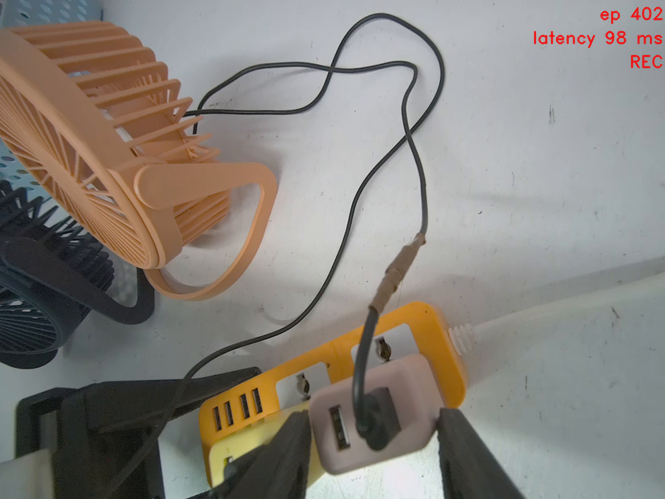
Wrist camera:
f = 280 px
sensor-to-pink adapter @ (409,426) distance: 3.2 inches
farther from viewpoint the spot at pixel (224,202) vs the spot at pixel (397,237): the spot at pixel (224,202)
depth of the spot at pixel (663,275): 4.6 inches
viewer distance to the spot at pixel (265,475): 2.5 inches
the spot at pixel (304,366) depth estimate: 6.3 inches
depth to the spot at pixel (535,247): 5.6 inches
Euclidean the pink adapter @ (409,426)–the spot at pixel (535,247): 4.6 inches
